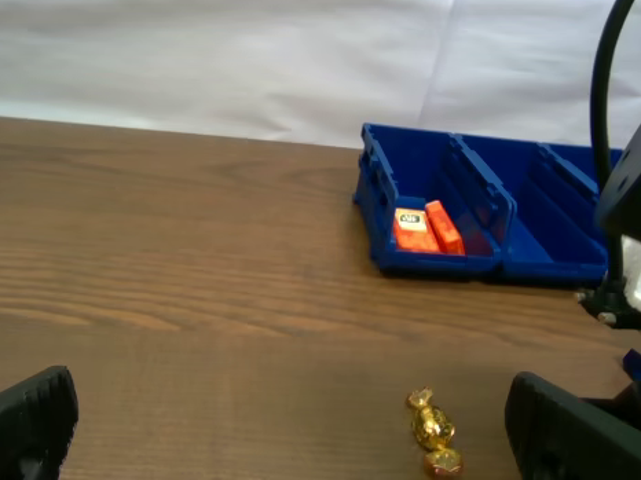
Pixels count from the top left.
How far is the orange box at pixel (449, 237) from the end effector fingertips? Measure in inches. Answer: 13.6
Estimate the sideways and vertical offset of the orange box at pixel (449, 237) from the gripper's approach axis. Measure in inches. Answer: 5.6 to the right / 4.3 down
